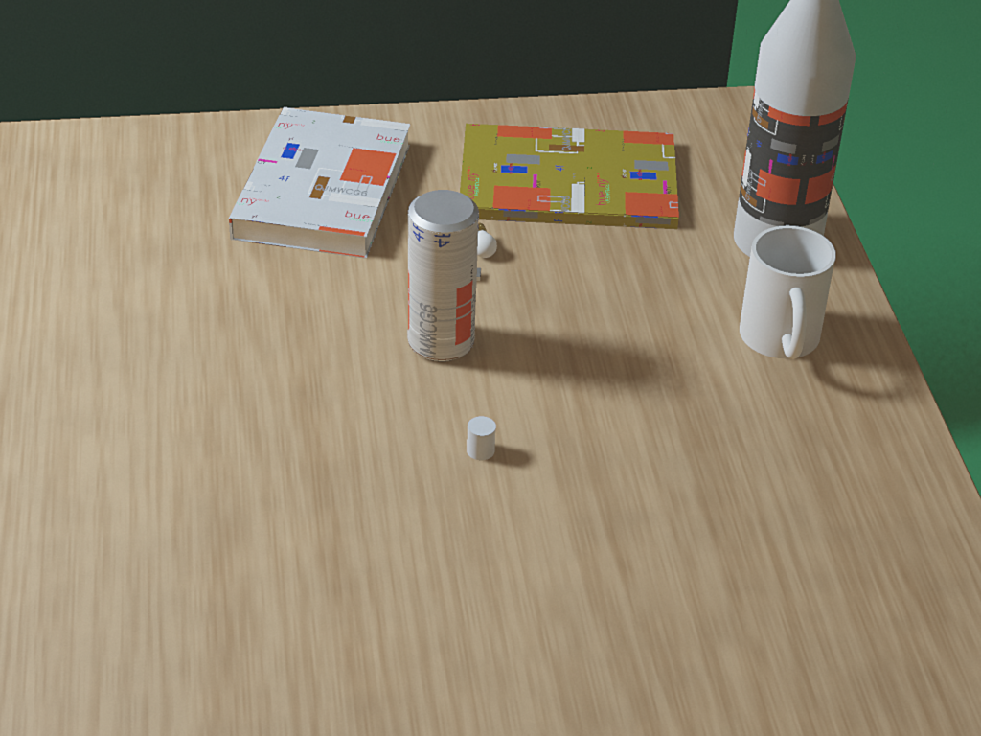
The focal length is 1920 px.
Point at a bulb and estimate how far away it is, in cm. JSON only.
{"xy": [486, 242], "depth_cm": 160.4}
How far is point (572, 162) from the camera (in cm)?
170.7
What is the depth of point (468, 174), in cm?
168.7
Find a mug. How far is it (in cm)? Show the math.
Location: (785, 298)
Edge pixels: (774, 356), (798, 227)
Size in the image = √((798 - 774)² + (356 - 227)²) = 131 px
Physical size ≈ 10.4 cm
Distance = focal length · physical size / size in the image = 1920 · 10.4 / 131 = 152.4 cm
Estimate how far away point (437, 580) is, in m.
1.336
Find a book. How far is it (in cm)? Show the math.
Location: (321, 183)
Edge pixels: (251, 172), (391, 191)
Size in the image = √((391 - 251)² + (191 - 172)²) = 141 px
Physical size ≈ 12.3 cm
Distance = focal length · physical size / size in the image = 1920 · 12.3 / 141 = 167.5 cm
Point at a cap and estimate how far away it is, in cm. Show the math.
Location: (481, 438)
Edge pixels: (480, 459), (482, 417)
Size in the image = √((482 - 480)² + (459 - 417)²) = 42 px
Physical size ≈ 3.2 cm
Distance = focal length · physical size / size in the image = 1920 · 3.2 / 42 = 146.3 cm
